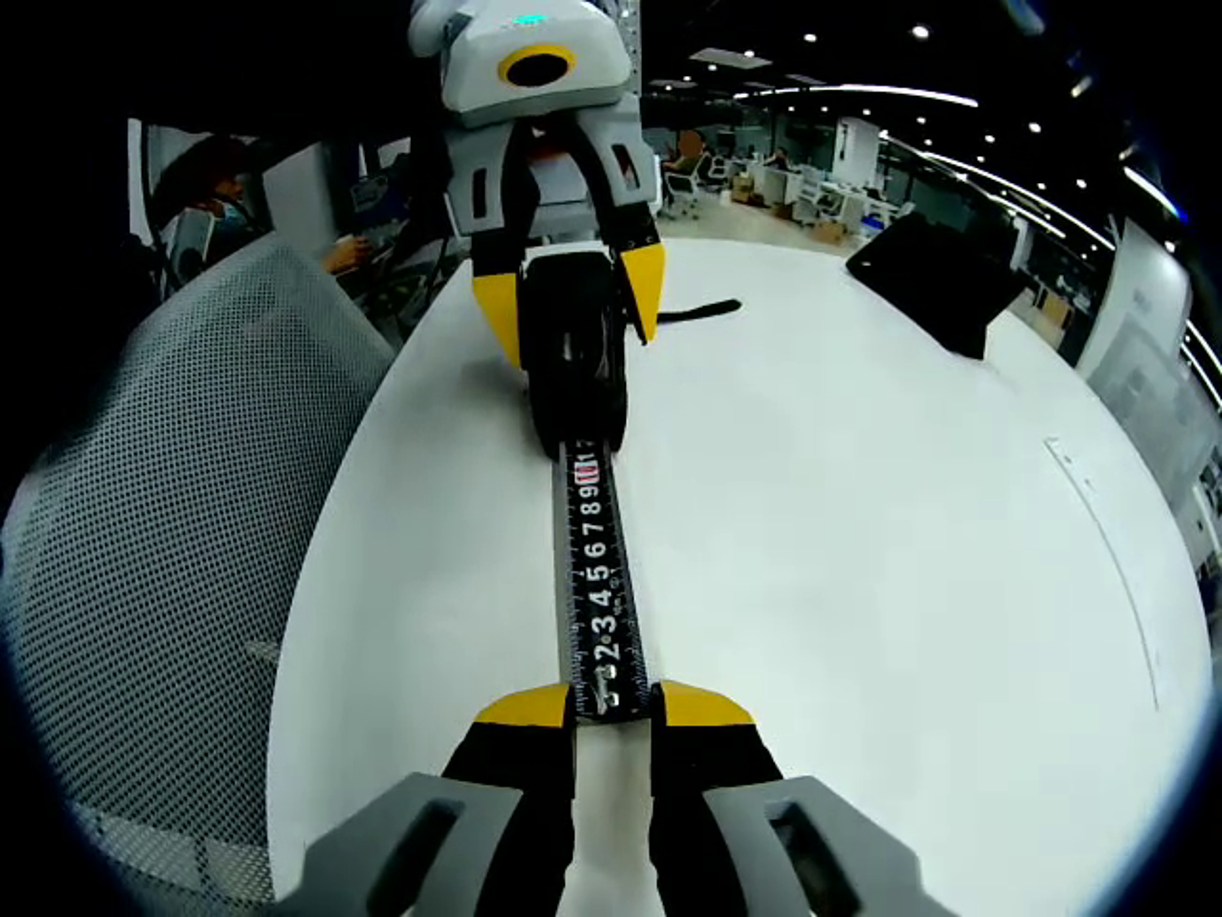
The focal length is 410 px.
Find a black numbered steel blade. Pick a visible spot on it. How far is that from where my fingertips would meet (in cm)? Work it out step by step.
Where the fingertips would meet: pixel (626, 668), depth: about 12.5 cm
Black numbered steel blade: pixel (608, 679), depth: about 11.4 cm
Ahead = object depth - fingertip depth = 11.4 - 12.5 = -1.1 cm
Right of the fingertips: about -0.6 cm
Down from the fingertips: about -0.2 cm
Total distance = sqrt(ahead^2 + right^2 + down^2) = sqrt((-1.1)^2 + (-0.6)^2 + (-0.2)^2) = 1.3 cm
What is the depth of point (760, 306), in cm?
32.2
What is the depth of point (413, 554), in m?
0.161
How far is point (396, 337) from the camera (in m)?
1.200
